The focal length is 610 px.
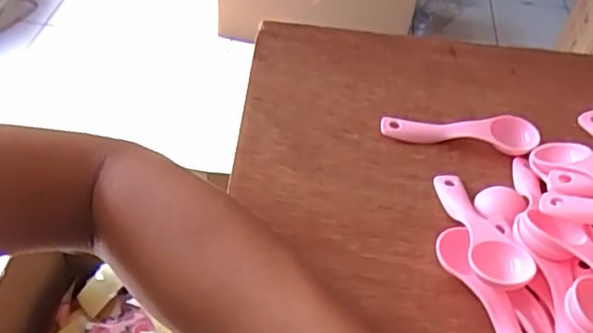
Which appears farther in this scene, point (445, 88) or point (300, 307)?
point (445, 88)

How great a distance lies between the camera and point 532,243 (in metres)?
0.36

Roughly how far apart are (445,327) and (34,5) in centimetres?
266.2

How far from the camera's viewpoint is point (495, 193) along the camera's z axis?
41.7 centimetres

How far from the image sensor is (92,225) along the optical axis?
33.6 centimetres

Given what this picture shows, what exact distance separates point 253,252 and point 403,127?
0.669 feet

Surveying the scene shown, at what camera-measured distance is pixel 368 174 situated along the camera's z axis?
1.430ft

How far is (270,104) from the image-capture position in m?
0.48

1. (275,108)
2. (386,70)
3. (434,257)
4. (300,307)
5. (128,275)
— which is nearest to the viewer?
(300,307)

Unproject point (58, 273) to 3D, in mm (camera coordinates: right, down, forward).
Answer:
(-458, 206, 1168)

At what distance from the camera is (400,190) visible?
0.43 m

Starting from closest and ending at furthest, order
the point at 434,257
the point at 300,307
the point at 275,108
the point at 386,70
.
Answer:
the point at 300,307 < the point at 434,257 < the point at 275,108 < the point at 386,70

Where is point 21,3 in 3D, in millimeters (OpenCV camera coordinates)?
(-1128, -668, 2490)

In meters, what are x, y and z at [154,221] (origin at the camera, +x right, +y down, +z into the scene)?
(-0.074, 0.028, 0.317)

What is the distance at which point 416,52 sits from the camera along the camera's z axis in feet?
1.76

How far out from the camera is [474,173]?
0.45m

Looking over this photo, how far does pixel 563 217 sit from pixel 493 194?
0.06 m

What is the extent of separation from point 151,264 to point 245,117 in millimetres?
191

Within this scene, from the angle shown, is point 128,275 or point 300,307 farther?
point 128,275

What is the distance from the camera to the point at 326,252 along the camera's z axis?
1.271 ft

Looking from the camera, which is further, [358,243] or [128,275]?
[358,243]

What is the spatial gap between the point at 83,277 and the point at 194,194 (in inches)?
35.99

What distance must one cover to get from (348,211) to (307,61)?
16.8 centimetres
